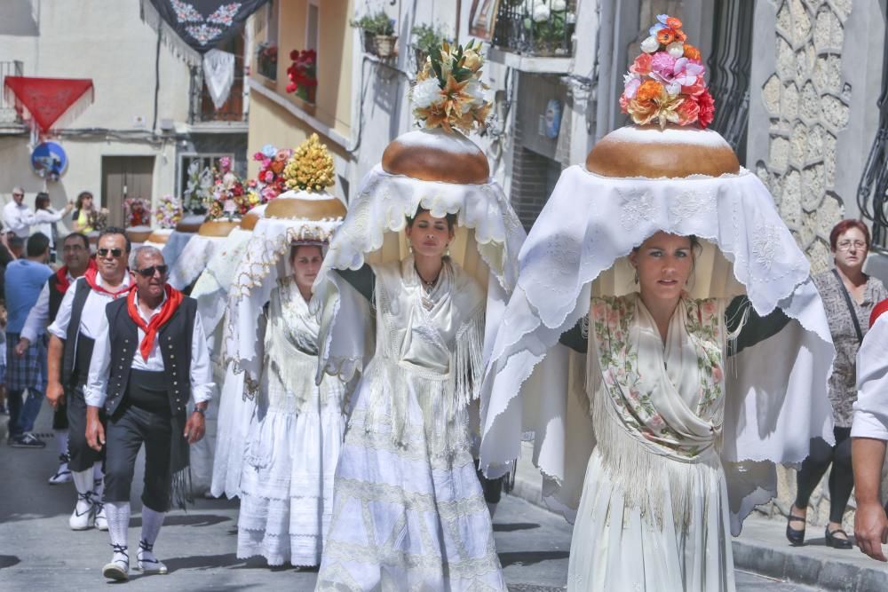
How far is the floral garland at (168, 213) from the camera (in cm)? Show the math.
Edges: (168, 194), (168, 229)
True span: about 36.2 cm
Span in pixels = 229 - 194 = 35 px
Focal length: about 1700 px
Distance from the camera = focal length * true span / span in pixels = 1700 * 36.2 / 35 = 1758.3 cm
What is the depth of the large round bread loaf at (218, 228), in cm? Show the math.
Edges: (200, 225), (237, 225)
True span: about 30.1 cm
Span in pixels = 237 - 200 = 37 px
Distance from the camera = focal length * true span / span in pixels = 1700 * 30.1 / 37 = 1383.0 cm
